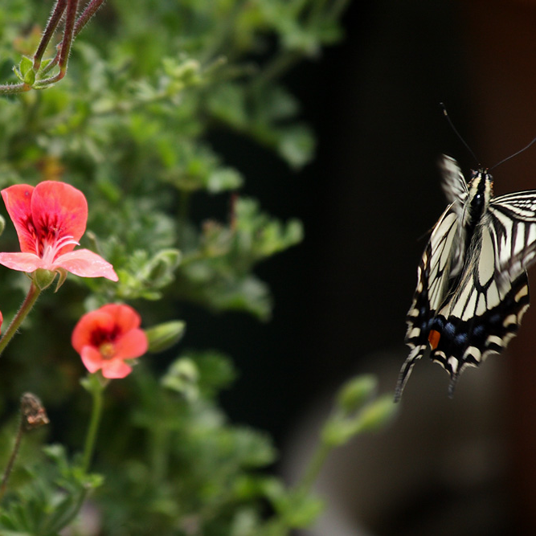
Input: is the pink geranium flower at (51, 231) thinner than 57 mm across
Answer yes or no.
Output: yes
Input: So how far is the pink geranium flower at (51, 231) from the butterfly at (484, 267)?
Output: 125 mm
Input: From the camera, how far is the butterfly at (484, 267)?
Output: 352 mm
